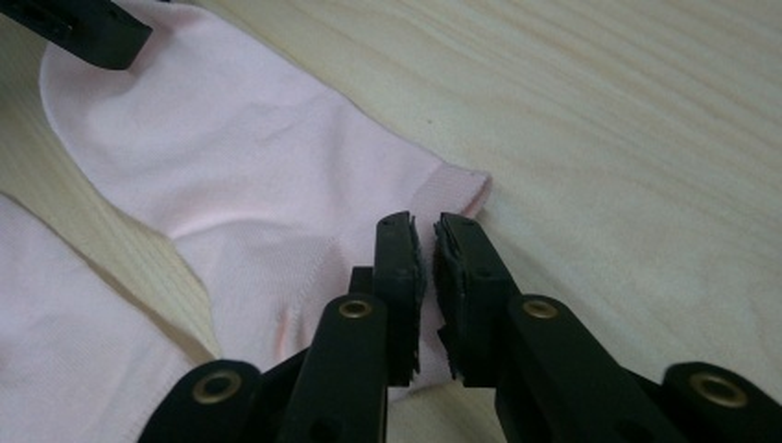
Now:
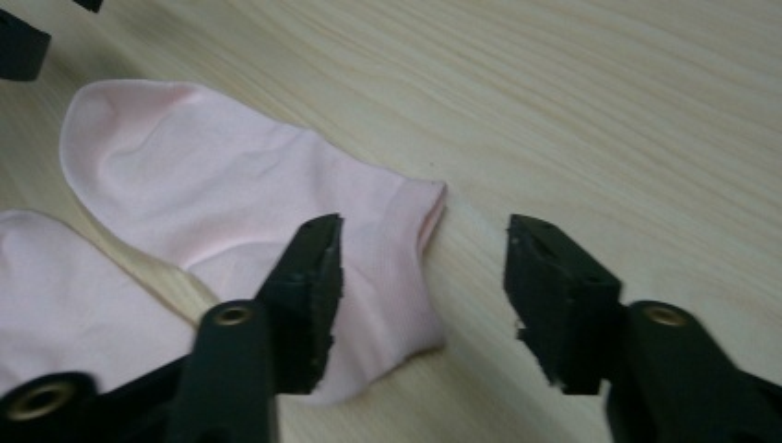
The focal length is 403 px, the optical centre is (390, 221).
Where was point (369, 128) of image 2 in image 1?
[355, 77]
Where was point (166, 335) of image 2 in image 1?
[123, 329]
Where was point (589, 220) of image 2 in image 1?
[623, 191]
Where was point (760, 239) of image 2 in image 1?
out of view
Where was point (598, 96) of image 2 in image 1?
[641, 30]
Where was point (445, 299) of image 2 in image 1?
hidden
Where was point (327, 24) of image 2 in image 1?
out of view
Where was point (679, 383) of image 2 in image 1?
on the gripper
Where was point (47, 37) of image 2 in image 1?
moved
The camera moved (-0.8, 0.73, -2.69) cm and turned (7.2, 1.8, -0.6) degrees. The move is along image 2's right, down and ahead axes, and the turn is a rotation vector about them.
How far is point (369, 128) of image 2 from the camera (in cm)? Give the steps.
In image 1: (355, 77)
Lens distortion: small
Without the rotation = (355, 77) rotated by (-7.2, -1.8, 0.6) degrees = (345, 131)
Shift in x = 345 - 369 = -24 px
Pixels from centre = 345 - 390 = -45 px
Depth = (focal length * move right - pixels from centre * move ahead) / shift = (403 * (-0.8) - (-45) * (-2.69)) / (-24) = (-322.4 - 121.05) / (-24) = -443.45 / (-24) = 18.5 cm
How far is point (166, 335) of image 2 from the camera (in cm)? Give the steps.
In image 1: (123, 329)
Lens distortion: small
Without the rotation = (123, 329) rotated by (-7.2, -1.8, 0.6) degrees = (91, 386)
Shift in x = 91 - 166 = -75 px
Pixels from centre = 91 - 390 = -299 px
Depth = (focal length * move right - pixels from centre * move ahead) / shift = (403 * (-0.8) - (-299) * (-2.69)) / (-75) = (-322.4 - 804.31) / (-75) = -1126.71 / (-75) = 15.0 cm
